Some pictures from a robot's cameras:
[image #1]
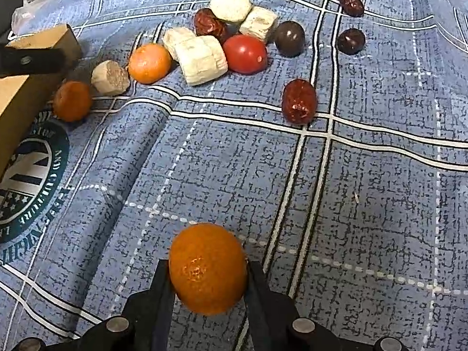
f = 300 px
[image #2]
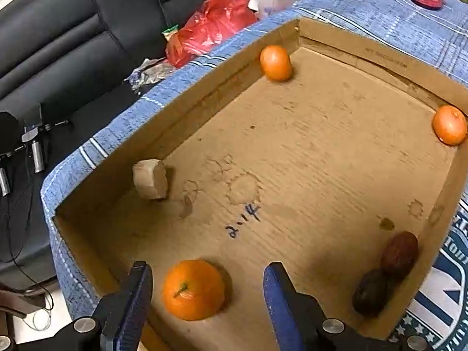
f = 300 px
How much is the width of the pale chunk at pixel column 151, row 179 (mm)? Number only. 25
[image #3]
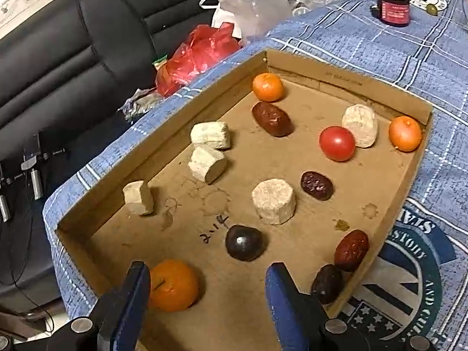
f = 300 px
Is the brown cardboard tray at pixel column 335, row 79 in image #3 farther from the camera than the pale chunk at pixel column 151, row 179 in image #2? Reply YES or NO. YES
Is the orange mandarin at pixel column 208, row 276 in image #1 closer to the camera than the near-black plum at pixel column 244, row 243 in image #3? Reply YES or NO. YES
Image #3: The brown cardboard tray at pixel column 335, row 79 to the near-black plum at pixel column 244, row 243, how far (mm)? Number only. 201
